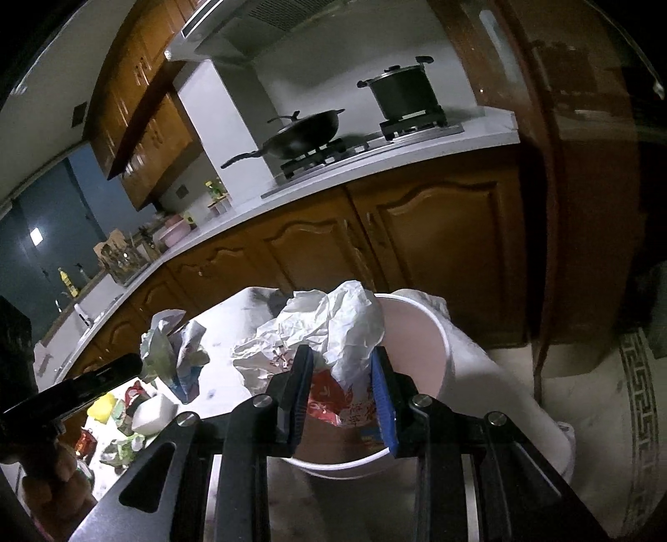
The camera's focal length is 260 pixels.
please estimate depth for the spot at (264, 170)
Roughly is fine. 1039mm.
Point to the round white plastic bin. (434, 329)
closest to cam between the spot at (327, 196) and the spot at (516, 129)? The spot at (516, 129).
